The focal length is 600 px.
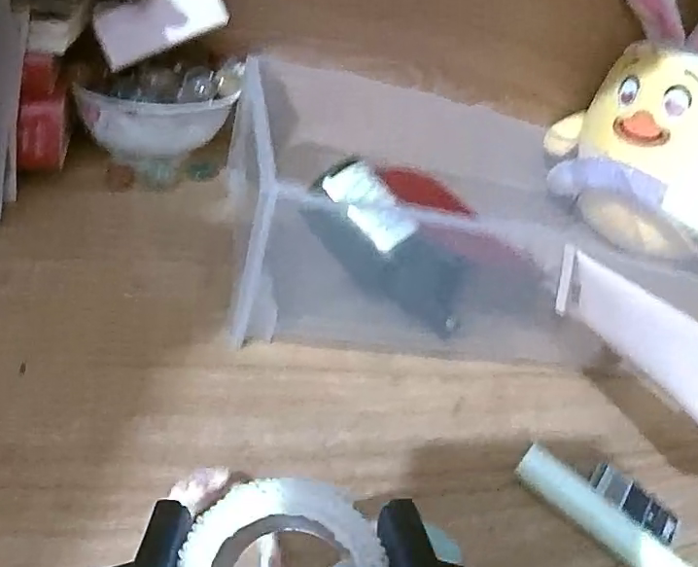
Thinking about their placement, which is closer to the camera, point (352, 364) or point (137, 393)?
point (137, 393)

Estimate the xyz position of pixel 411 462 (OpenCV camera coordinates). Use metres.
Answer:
(0.025, 0.069, 0.225)

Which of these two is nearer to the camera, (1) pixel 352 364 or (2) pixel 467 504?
(2) pixel 467 504

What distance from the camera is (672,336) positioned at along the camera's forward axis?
0.199 m

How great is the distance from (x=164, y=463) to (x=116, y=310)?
0.083 meters

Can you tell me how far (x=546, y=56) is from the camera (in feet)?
1.527

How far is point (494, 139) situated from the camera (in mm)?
385

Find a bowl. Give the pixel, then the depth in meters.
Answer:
[157,119], 0.308 meters

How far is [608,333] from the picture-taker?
22.9 cm

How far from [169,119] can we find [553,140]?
0.254m

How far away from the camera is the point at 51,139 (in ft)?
0.959

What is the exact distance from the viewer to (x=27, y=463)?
6.91 inches

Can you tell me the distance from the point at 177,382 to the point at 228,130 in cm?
21.4

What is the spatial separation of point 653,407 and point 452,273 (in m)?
0.159

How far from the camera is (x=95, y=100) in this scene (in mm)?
297

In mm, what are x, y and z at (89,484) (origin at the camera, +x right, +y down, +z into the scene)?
(-86, 66, 177)

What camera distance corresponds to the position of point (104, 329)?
0.237 meters

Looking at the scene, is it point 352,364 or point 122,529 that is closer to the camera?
point 122,529
